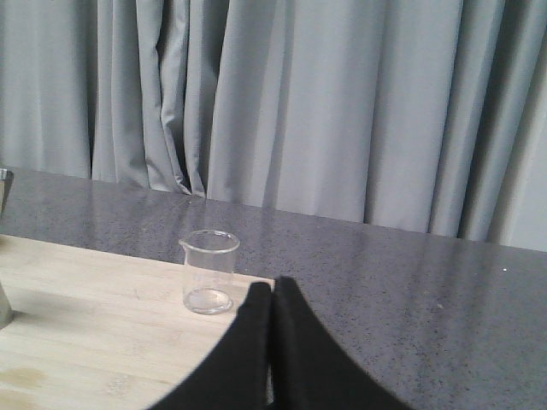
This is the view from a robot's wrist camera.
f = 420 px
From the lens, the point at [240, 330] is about 86 millimetres away.
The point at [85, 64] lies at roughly 784 millimetres from the camera.
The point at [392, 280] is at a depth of 526 millimetres.
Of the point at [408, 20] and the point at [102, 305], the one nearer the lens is the point at [102, 305].
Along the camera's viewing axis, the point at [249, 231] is 640 millimetres out.
